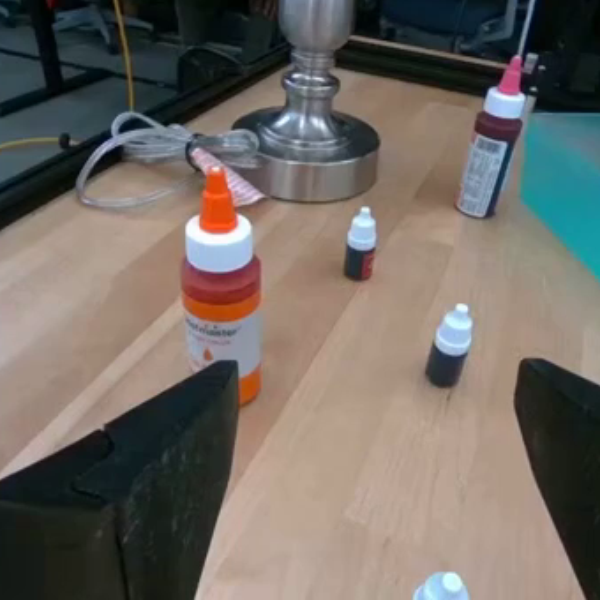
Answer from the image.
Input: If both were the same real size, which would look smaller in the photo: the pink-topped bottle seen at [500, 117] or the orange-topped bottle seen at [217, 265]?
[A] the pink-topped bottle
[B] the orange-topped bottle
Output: [A] the pink-topped bottle
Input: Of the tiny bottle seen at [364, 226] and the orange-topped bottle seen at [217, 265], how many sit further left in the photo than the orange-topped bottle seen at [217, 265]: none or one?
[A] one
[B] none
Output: [B] none
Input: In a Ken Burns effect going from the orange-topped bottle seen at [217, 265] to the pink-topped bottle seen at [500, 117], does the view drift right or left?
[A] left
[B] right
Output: [B] right
